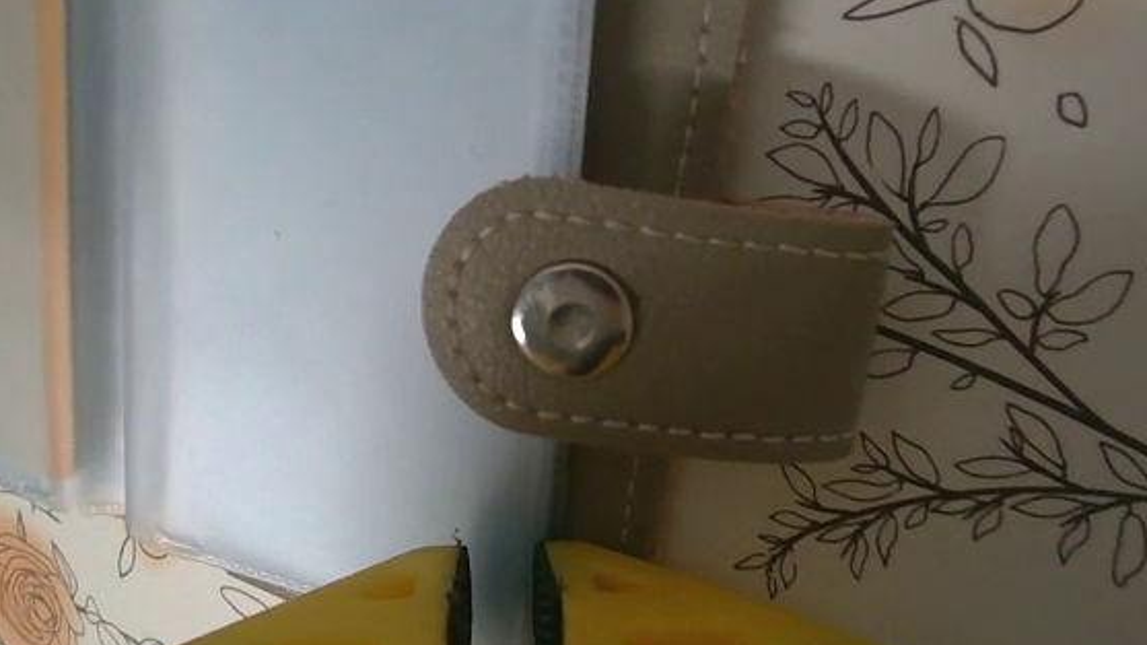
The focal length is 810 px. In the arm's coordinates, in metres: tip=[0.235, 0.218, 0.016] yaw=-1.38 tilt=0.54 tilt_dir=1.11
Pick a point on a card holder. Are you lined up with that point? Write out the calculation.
Card holder: at (365, 89)
Spot straight below the gripper: (504, 580)
Gap right in the image ≈ -0.010 m
Gap up in the image ≈ 0.056 m
Image right, in the arm's axes = (cos(yaw), sin(yaw)) = (cos(-1.38), sin(-1.38)) = (0.190, -0.982)
Image up, in the arm's axes = (-sin(yaw), cos(yaw)) = (0.982, 0.190)
Move = gap right * image right + gap up * image up = -0.010 * (0.190, -0.982) + 0.056 * (0.982, 0.190) = (0.053, 0.020) m
Target = tip + move = (0.235, 0.218) + (0.053, 0.020) = (0.288, 0.238) m
Distance to move = sqrt(0.053^2 + 0.020^2) = 0.057 m
Lined up (within 0.02 m)? 0.057 >= 0.02, so no
